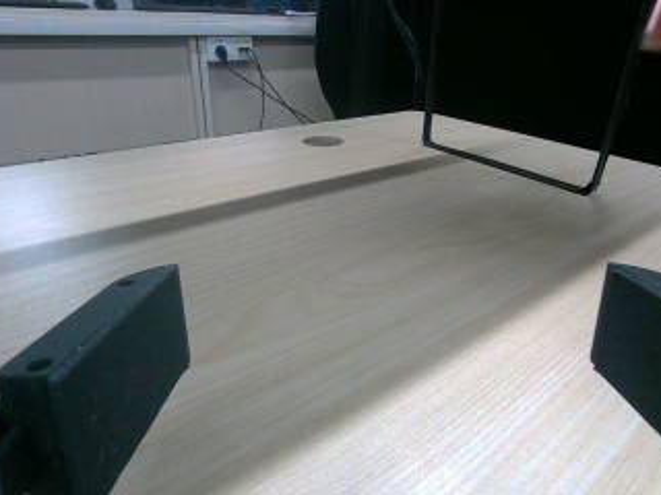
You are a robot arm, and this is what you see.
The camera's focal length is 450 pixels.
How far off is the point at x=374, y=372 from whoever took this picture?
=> It's 6.8 inches away.
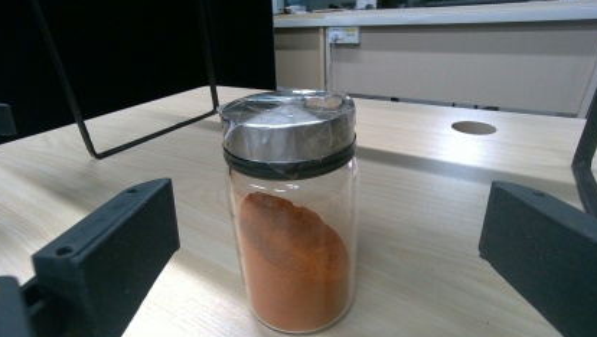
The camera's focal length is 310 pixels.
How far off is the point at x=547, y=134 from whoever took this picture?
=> It's 19.6 inches away.
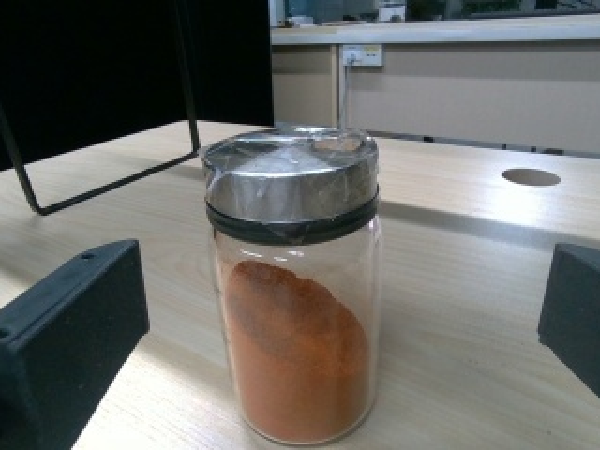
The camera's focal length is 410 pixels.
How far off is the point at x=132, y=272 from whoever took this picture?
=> It's 3.4 inches away.
